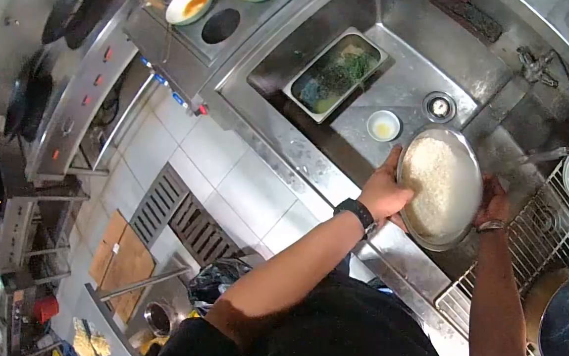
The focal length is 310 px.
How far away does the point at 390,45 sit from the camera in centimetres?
93.9

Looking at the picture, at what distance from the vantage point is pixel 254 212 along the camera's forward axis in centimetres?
153.6

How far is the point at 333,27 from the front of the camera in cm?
84.6

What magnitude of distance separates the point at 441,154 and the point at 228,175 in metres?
1.171

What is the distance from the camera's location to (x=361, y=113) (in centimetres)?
91.3

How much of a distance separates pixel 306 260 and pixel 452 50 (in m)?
0.743

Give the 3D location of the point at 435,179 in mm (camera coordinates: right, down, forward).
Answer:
(288, -3, 536)

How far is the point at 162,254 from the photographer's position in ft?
5.523

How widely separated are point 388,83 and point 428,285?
643mm

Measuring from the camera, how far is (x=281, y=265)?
1.277 ft

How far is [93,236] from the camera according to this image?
6.112 ft

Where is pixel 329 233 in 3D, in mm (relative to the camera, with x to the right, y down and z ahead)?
(60, 75, 401)

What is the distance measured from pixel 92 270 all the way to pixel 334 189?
6.686ft

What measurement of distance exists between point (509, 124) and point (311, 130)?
0.630 meters

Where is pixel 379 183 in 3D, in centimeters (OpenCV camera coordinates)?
(13.7, 0.7, 42.7)

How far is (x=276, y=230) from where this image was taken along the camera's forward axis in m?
1.528

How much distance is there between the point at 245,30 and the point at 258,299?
67.8cm

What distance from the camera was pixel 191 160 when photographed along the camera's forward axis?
5.440 ft
